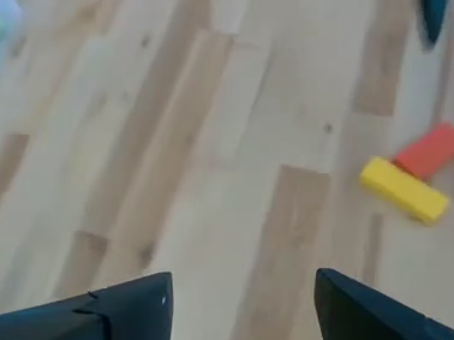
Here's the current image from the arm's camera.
Query: The yellow block seen at 401,188 less wide than 5 cm? True or false?
Result: true
Query: Along whichever side is longest, how long is the yellow block seen at 401,188? In centimetres, please. No need to be exact. Use a full sentence.
Result: The physical length of the yellow block seen at 401,188 comes to roughly 7 cm.
Query: What's the depth of the yellow block seen at 401,188 in this frame? In centimetres, please. No need to be exact. Use a full sentence.
Result: The camera depth at the yellow block seen at 401,188 is 33 cm.
